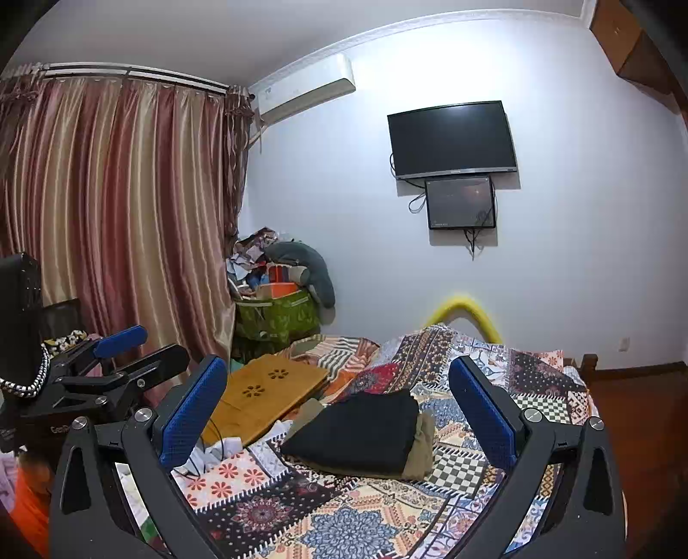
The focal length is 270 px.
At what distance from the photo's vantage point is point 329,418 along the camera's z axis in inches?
20.53

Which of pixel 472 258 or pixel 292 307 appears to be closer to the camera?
pixel 472 258

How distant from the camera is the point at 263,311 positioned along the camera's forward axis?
165.3 cm

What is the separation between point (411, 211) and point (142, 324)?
1734 millimetres

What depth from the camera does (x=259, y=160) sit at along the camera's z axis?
6.716 ft

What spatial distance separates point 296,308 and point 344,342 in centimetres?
61.4

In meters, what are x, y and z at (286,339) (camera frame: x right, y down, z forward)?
(-0.317, 0.344, 1.648)

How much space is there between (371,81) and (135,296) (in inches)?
79.81

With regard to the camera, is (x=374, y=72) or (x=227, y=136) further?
(x=227, y=136)

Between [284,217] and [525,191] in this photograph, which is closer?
[525,191]

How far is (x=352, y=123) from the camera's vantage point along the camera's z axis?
1.572m

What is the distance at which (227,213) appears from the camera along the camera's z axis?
195.3 centimetres

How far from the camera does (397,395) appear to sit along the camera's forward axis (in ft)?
1.894

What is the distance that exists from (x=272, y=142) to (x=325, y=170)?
0.623 m

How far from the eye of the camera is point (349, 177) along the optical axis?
1670 mm

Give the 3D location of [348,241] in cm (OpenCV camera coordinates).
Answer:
(8.1, -29.8, 176.7)

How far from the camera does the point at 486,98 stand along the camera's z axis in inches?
42.77
